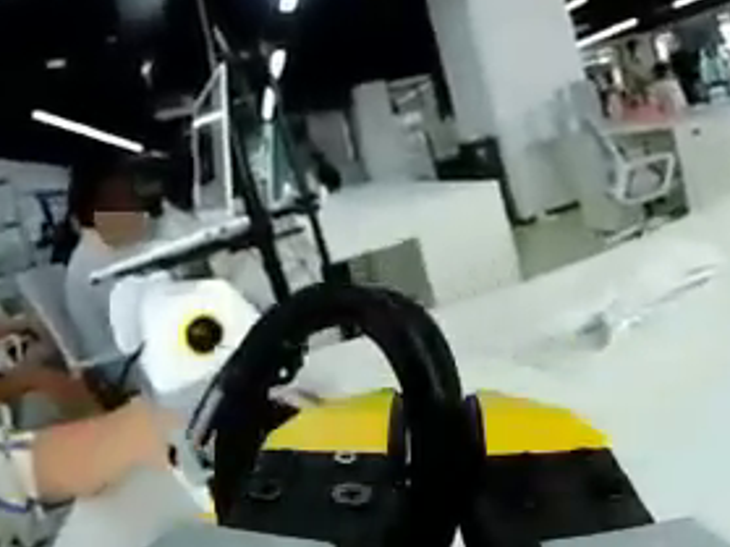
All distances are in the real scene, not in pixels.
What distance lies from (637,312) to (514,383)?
5.62 inches

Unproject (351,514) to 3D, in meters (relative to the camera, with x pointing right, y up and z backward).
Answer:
(-0.003, -0.036, -0.078)

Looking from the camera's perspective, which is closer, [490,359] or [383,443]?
[383,443]

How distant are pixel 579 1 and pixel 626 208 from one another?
9.629 ft

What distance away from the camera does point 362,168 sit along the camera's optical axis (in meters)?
5.450

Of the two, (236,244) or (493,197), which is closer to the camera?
(236,244)

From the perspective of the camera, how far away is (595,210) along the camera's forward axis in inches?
142.94

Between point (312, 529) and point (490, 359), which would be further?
point (490, 359)

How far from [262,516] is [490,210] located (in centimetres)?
224.5

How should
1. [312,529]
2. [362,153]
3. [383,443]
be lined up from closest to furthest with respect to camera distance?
1. [312,529]
2. [383,443]
3. [362,153]

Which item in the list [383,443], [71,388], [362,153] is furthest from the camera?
[362,153]

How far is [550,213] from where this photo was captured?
4403mm

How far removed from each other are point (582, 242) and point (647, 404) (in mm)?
3451

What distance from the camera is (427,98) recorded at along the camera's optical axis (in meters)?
5.265

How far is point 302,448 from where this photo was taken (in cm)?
9.4

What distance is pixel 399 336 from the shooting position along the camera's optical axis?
0.112m

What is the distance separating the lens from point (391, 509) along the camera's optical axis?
0.260ft

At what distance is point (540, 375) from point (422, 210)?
5.829 ft

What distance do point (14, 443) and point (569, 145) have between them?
412.9 centimetres

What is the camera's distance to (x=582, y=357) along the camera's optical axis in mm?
476

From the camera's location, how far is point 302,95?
17.757 ft

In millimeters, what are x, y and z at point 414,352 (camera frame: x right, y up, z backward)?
(10, -16, -110)

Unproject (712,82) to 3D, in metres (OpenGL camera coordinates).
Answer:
(2.716, 1.399, -3.525)
